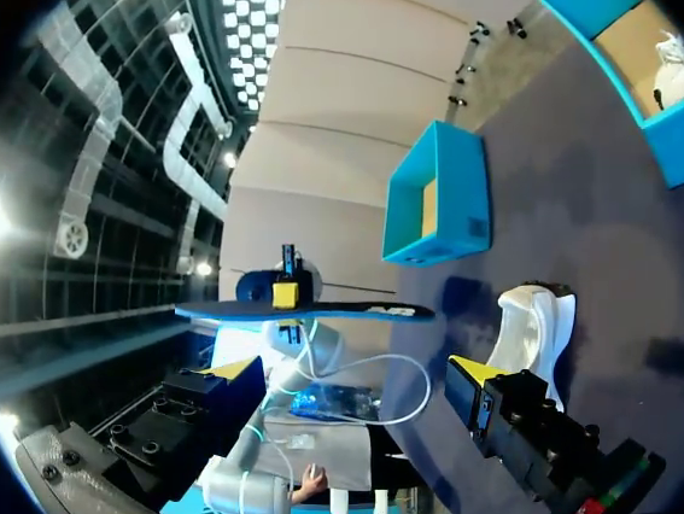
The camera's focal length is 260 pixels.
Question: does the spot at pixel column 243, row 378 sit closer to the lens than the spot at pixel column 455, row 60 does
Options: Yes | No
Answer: Yes

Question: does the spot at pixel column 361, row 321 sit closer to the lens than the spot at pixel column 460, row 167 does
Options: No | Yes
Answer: No

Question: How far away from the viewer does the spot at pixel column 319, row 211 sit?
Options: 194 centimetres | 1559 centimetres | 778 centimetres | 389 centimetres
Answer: 194 centimetres

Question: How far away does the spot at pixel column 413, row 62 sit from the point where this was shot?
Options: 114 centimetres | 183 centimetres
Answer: 183 centimetres

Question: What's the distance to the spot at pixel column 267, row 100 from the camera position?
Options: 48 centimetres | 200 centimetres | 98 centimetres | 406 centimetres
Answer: 200 centimetres

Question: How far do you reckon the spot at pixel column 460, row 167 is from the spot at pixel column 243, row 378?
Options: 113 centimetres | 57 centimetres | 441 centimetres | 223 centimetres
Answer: 57 centimetres

